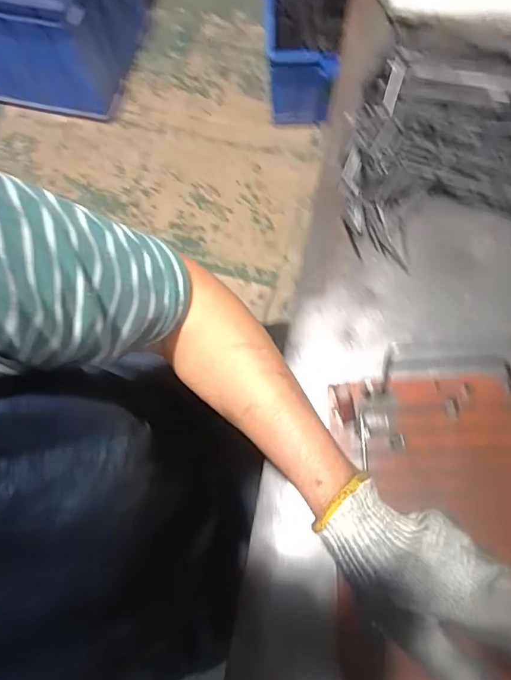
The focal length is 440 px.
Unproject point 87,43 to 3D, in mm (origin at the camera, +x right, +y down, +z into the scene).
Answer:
(-432, -764, 1277)

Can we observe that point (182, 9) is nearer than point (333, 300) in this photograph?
No

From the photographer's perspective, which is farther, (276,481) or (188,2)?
(188,2)

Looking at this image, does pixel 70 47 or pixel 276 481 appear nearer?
pixel 276 481

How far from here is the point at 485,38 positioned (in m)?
0.58

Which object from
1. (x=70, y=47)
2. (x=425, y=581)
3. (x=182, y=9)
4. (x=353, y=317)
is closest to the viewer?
(x=425, y=581)

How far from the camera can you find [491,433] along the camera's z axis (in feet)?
1.31

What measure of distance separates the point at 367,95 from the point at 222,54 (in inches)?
49.22

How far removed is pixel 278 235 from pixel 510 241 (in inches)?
35.71

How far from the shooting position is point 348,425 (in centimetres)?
41.1

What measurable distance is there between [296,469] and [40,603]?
0.523ft

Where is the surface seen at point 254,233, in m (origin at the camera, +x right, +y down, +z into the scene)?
(0.004, -0.305, 1.351)

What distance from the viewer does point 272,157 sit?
55.82 inches

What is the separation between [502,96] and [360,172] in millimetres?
170

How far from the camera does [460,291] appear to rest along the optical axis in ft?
1.53

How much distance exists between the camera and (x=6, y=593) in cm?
20.6

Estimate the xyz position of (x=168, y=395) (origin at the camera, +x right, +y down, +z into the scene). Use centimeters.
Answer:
(-9.8, 6.7, 51.1)

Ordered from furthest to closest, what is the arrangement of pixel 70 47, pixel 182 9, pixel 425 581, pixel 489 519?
pixel 182 9, pixel 70 47, pixel 489 519, pixel 425 581

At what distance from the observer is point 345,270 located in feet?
1.62

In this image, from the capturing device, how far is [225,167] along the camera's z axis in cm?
143.3

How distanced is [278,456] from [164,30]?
1.79 metres

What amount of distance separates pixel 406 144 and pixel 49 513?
1.567 ft

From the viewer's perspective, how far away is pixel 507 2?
57.1 centimetres
